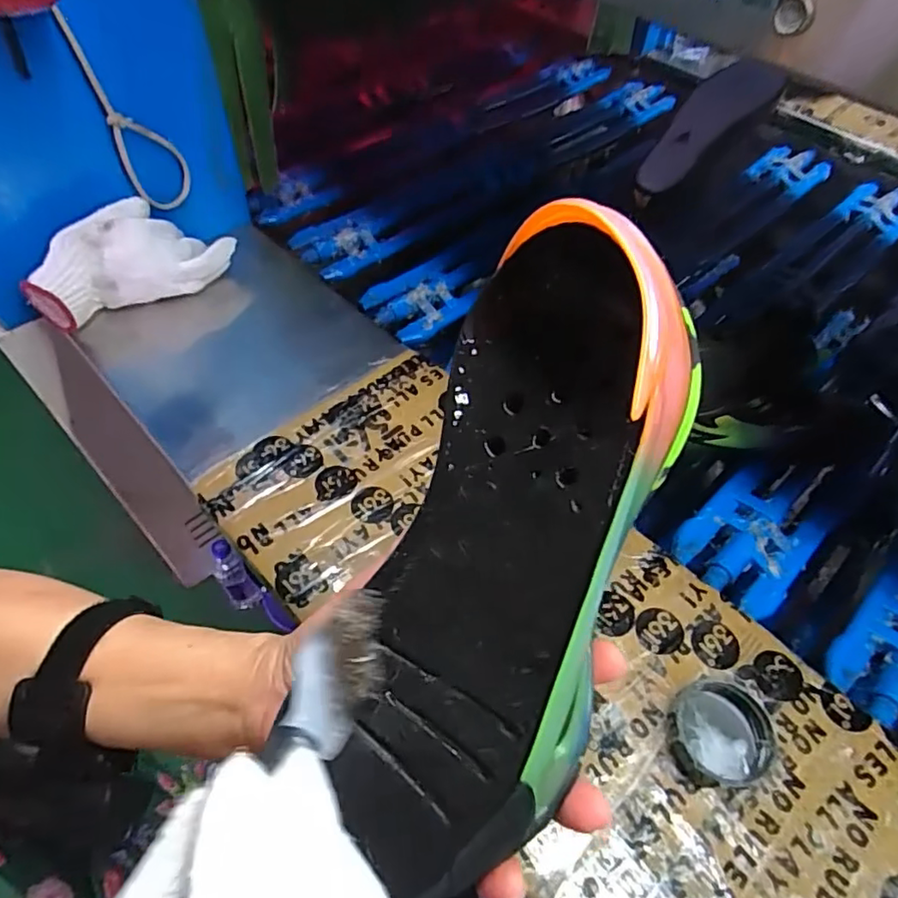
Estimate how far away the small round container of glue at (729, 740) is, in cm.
38.4
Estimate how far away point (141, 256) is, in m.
0.556
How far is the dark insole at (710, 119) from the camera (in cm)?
77.0
